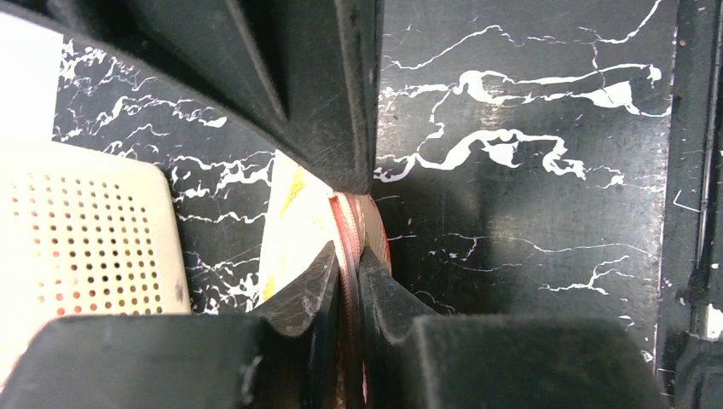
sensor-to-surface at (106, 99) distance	46 centimetres
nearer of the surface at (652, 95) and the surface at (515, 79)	The surface at (652, 95)
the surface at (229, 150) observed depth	34 centimetres
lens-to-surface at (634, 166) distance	19 centimetres
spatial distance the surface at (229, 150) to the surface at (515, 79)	24 centimetres
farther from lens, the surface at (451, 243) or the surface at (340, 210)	The surface at (451, 243)
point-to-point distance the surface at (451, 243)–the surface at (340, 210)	13 centimetres
